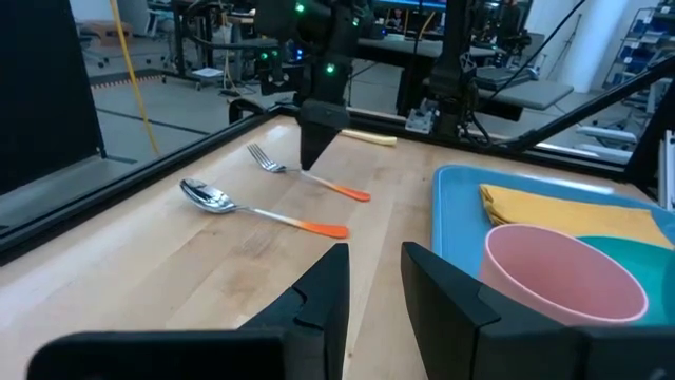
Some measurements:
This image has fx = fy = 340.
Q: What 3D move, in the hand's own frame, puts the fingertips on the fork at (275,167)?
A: 4.3 in to the left; 3.3 in down; 15.8 in forward
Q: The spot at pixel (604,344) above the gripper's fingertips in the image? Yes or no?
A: no
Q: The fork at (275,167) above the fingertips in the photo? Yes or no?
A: yes
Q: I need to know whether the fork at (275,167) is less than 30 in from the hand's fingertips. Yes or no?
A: yes
